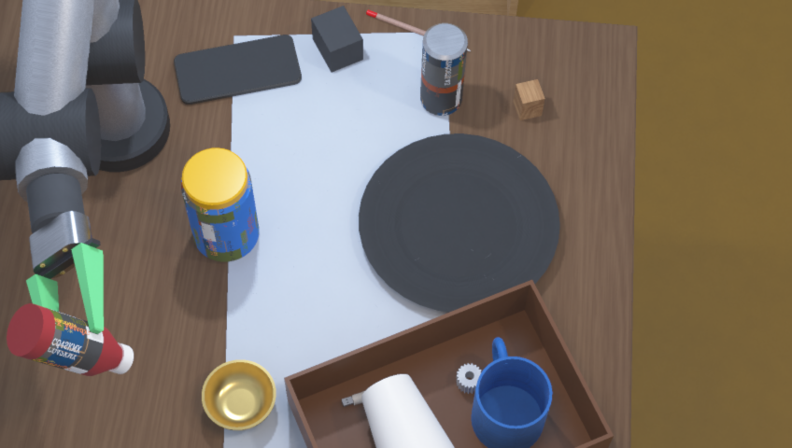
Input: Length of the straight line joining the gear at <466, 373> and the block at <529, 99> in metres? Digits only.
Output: 0.36
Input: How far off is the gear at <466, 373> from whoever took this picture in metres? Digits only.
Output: 1.63
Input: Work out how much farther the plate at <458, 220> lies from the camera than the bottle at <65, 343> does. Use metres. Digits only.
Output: 0.35
